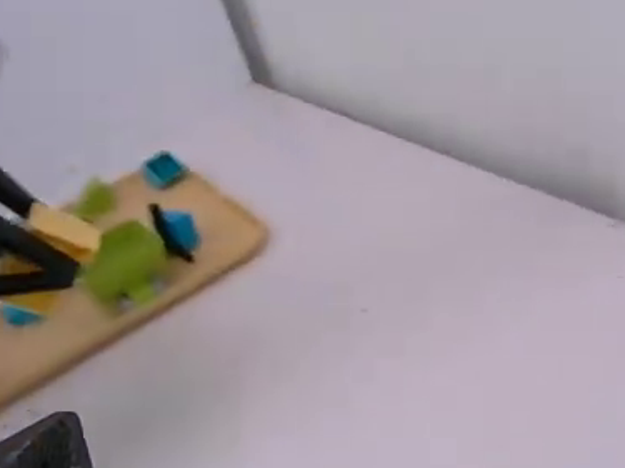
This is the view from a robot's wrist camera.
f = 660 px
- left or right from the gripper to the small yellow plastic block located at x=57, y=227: left
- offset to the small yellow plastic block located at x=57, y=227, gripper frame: 6.3 inches to the left, 2.6 inches down, 7.5 inches forward
